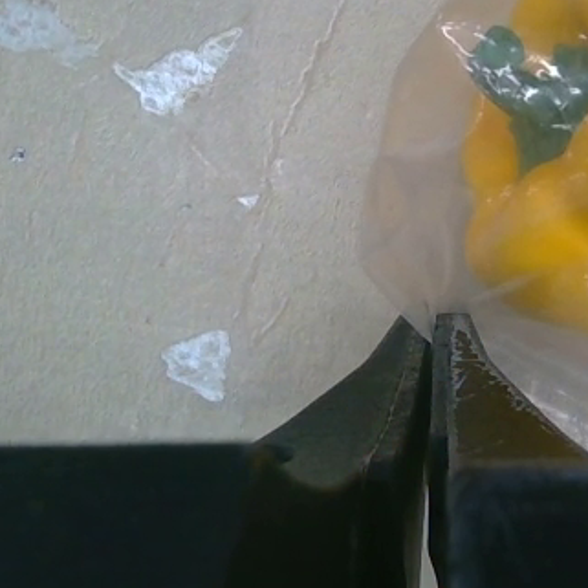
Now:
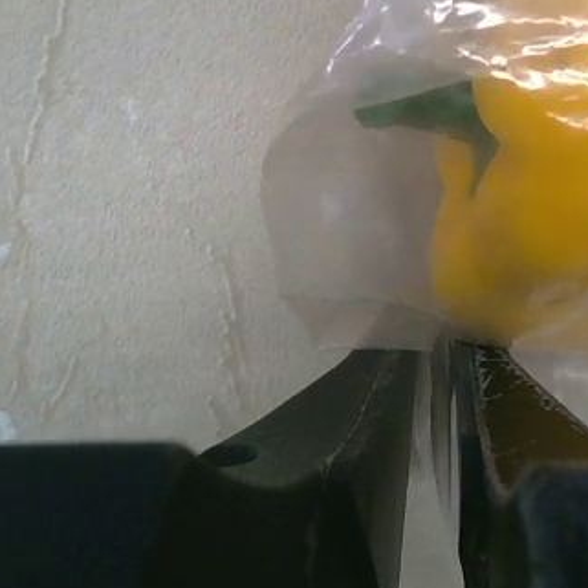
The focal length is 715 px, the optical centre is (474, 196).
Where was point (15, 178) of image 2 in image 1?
[272, 145]
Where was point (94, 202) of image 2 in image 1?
[327, 174]
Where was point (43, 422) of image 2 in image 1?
[252, 346]
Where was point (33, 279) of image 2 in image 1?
[269, 227]
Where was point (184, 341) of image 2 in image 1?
[374, 299]
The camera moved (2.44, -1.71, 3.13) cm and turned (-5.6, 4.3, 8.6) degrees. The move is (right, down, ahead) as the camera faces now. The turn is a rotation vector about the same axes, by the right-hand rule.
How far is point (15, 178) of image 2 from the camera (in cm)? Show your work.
In image 1: (272, 145)
Lens distortion: too large to triangulate
Estimated depth ≈ 13.7 cm
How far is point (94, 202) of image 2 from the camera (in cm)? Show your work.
In image 1: (327, 174)
Lens distortion: small
With the camera's turn undone = (327, 174) rotated by (5.6, -4.3, -8.6) degrees = (262, 130)
Disparity in x = 262 - 94 = 168 px
Pixels from centre = 262 - 474 = -212 px
Depth = (focal length * move right - pixels from centre * move ahead) / disparity = (715 * 2.44 - (-212) * 3.13) / 168 = (1744.6 - (-663.56)) / 168 = 2408.16 / 168 = 14.3 cm
